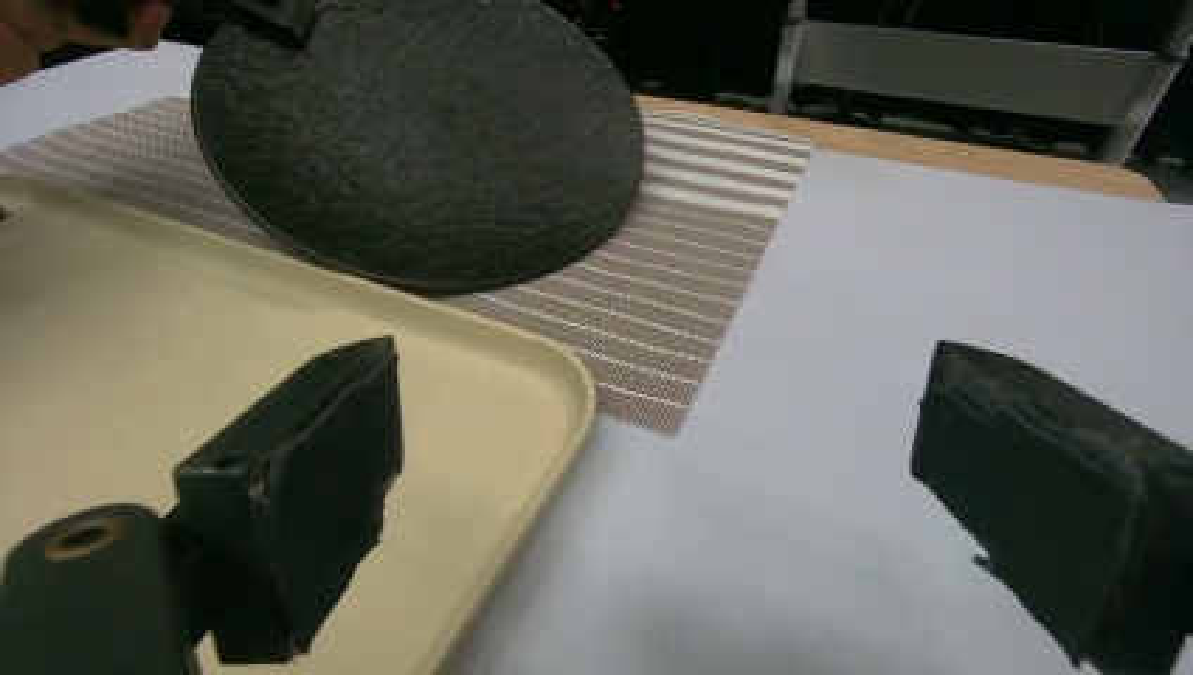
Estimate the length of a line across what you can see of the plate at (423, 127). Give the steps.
Physical size ≈ 21.3 cm
Edge pixels: (201, 147), (642, 147)
Size in pixels = 642 - 201 = 441 px
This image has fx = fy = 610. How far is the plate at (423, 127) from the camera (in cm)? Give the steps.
Depth = focal length * physical size / size in pixels = 610 * 21.3 / 441 = 29.5 cm
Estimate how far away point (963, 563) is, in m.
0.164
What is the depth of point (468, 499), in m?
0.180
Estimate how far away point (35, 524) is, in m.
0.174
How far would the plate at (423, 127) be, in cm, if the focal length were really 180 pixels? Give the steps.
Depth = focal length * physical size / size in pixels = 180 * 21.3 / 441 = 8.7 cm
